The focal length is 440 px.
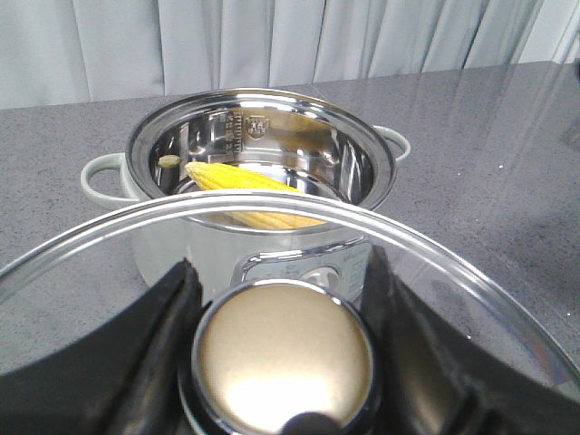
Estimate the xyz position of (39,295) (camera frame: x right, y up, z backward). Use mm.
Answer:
(-229, -90, -408)

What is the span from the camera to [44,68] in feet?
2.13

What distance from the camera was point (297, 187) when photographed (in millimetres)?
487

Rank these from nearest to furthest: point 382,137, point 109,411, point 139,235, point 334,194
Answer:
point 109,411, point 139,235, point 382,137, point 334,194

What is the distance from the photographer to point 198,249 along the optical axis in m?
0.30

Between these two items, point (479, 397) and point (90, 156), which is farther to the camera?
point (90, 156)

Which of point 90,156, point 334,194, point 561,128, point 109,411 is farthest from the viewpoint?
point 561,128

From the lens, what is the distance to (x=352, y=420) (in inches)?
3.31

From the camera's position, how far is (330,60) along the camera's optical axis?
848 millimetres

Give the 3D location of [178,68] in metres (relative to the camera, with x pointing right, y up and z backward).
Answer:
(-0.184, 0.210, -0.727)

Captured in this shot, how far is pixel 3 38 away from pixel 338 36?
1.744 ft

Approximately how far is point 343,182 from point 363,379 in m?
0.37

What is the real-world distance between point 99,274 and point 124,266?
0.02 m

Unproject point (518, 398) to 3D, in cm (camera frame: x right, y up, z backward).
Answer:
(3.4, -3.0, -6.6)

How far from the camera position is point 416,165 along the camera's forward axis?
25.76 inches

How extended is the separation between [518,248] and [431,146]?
9.14 inches

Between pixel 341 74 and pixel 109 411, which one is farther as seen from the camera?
pixel 341 74

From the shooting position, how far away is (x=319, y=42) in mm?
818

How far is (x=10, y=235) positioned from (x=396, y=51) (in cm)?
74.3

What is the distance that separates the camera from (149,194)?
0.33m

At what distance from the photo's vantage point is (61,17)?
2.010 ft

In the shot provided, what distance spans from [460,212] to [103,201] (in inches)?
16.83
